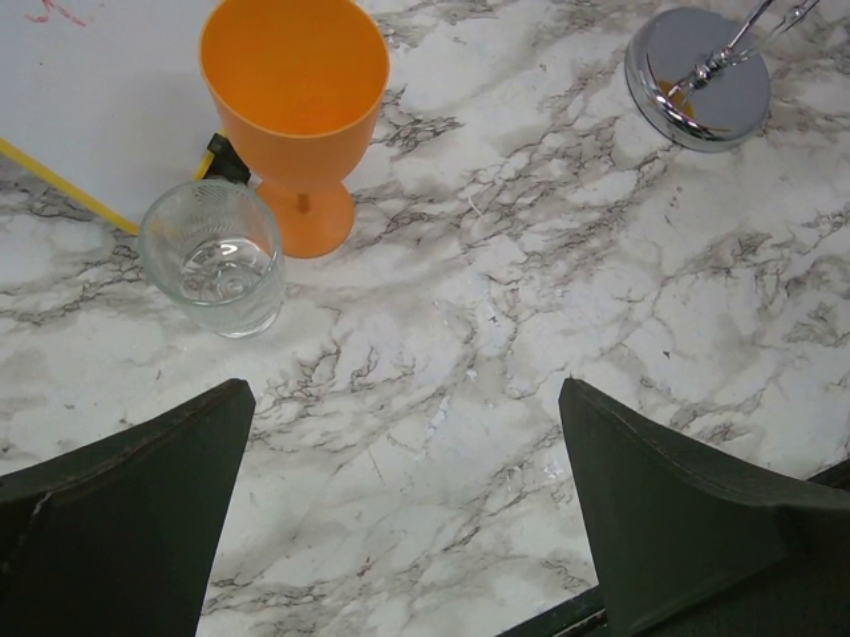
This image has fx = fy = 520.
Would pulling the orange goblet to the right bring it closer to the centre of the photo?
yes
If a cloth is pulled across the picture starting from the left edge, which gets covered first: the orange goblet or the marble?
the orange goblet
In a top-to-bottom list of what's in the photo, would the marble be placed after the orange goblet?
yes
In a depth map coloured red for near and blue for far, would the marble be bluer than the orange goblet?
yes
